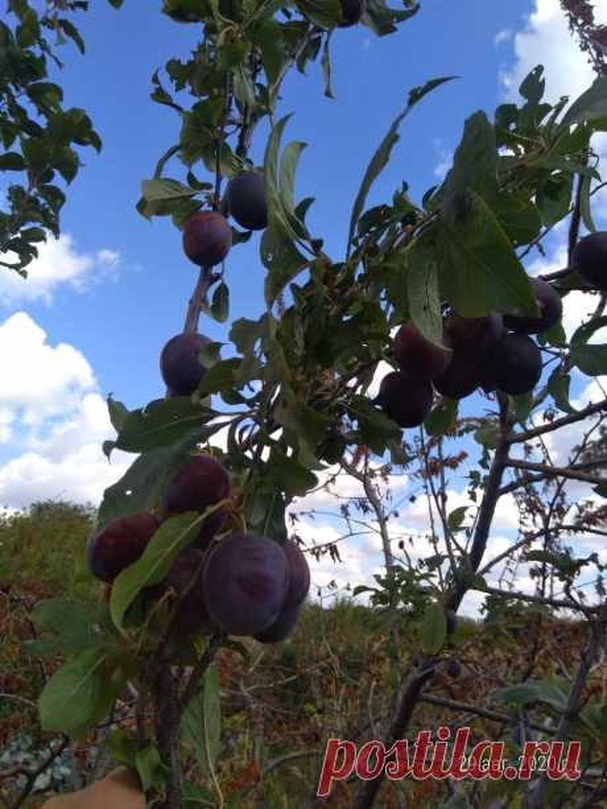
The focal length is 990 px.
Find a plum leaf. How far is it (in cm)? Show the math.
Position in the image: (152, 564)
Edges: (111, 615), (194, 512)
Size in pixels = √((194 - 111)² + (615 - 512)²) = 132 px
Real size ≈ 5.3 cm
Distance from the camera = focal length × real size / size in pixels = 990 × 5.3 / 132 = 39.8 cm
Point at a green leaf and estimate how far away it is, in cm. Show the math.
Position in the image: (385, 153)
Edges: (346, 254), (432, 79)
Size in pixels = √((432 - 346)² + (254 - 79)²) = 195 px
Real size ≈ 7.9 cm
Distance from the camera = focal length × real size / size in pixels = 990 × 7.9 / 195 = 40.1 cm
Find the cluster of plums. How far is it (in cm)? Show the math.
Position in the image: (207, 564)
Edges: (120, 519), (300, 611)
Size in pixels = √((300 - 120)² + (611 - 519)²) = 202 px
Real size ≈ 8.7 cm
Distance from the camera = focal length × real size / size in pixels = 990 × 8.7 / 202 = 42.6 cm
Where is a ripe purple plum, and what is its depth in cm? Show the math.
Position in the image: (246, 583)
Edges: (238, 634), (252, 533)
Size in pixels = √((252 - 238)² + (634 - 533)²) = 102 px
Real size ≈ 4.1 cm
Distance from the camera = focal length × real size / size in pixels = 990 × 4.1 / 102 = 39.8 cm
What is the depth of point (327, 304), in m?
0.418
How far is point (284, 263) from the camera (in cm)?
41.6
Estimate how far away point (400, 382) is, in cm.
46.1
